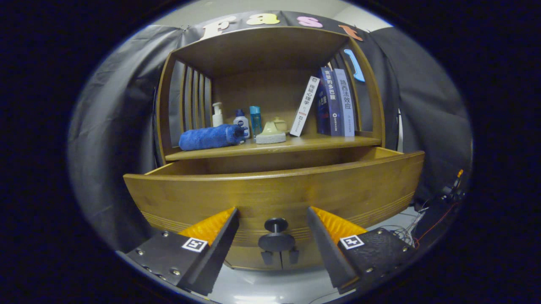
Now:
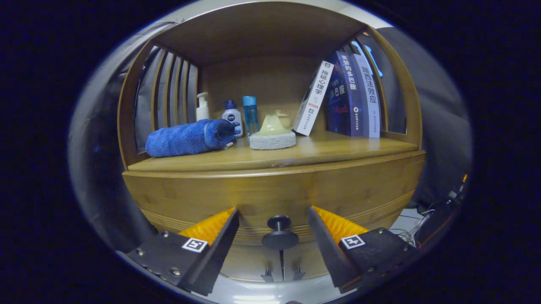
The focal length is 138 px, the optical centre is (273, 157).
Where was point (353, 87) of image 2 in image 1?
[333, 97]
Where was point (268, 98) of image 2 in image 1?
[270, 107]
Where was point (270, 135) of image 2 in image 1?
[268, 134]
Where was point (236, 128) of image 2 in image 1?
[245, 131]
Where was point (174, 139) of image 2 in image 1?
[204, 137]
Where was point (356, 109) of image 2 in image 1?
[334, 114]
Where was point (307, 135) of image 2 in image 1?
[298, 136]
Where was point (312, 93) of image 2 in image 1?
[301, 104]
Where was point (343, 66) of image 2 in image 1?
[325, 80]
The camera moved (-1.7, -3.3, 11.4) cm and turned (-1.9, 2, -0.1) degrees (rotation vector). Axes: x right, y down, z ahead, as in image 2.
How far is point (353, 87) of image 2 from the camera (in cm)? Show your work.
Match in image 1: (333, 97)
Lens distortion: too large to triangulate
Estimated depth ~ 23.9 cm
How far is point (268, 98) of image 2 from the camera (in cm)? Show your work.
Match in image 1: (270, 107)
Lens distortion: too large to triangulate
Estimated depth ~ 43.8 cm
